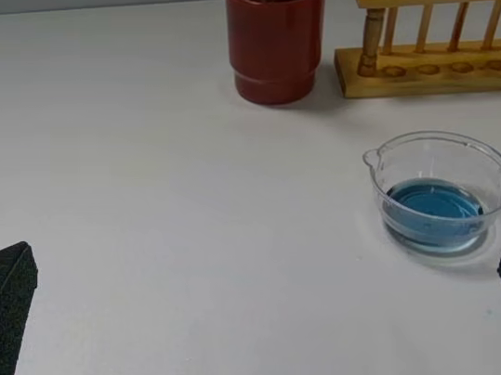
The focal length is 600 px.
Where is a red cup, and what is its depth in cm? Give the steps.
Pixel: (276, 29)
Edges: (228, 38), (322, 30)
Span in pixels = √((322 - 228)² + (38 - 30)²) = 94 px
True span ≈ 7.4 cm
Depth = focal length · true span / span in pixels = 600 · 7.4 / 94 = 47.2 cm
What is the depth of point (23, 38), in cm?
62.8
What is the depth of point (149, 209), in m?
0.429
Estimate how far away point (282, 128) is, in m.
0.488
